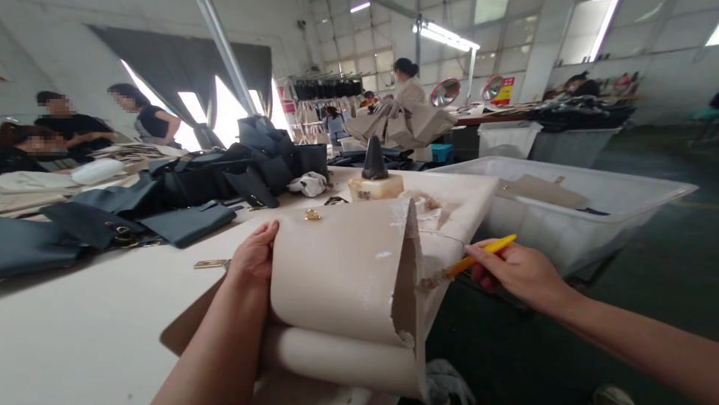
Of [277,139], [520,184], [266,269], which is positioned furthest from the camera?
[520,184]

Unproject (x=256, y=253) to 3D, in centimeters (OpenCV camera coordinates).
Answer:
(-13.1, 8.7, 29.5)

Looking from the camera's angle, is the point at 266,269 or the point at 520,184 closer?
the point at 266,269

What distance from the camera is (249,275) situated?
280mm

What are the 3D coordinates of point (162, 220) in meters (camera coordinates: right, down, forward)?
(-0.546, 0.067, 0.641)

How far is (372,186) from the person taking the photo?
59.2cm

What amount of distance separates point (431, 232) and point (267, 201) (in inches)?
19.93

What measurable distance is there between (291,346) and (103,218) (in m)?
0.696

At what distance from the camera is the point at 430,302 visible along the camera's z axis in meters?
0.341

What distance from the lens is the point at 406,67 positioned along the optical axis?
220.8cm

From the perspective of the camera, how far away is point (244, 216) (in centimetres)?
71.6

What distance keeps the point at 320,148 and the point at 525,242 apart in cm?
89.7

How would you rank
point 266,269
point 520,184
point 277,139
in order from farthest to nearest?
point 520,184, point 277,139, point 266,269

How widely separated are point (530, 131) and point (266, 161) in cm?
266.0

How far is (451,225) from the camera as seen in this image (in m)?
0.532

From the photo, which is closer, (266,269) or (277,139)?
(266,269)

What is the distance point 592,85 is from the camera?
6312 millimetres

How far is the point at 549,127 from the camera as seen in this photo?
102.59 inches

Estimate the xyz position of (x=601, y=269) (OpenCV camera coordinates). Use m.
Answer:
(1.109, 0.412, 1.104)

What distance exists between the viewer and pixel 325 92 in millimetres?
6351

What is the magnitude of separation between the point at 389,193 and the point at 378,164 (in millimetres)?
101

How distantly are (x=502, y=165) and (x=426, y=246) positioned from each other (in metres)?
1.163
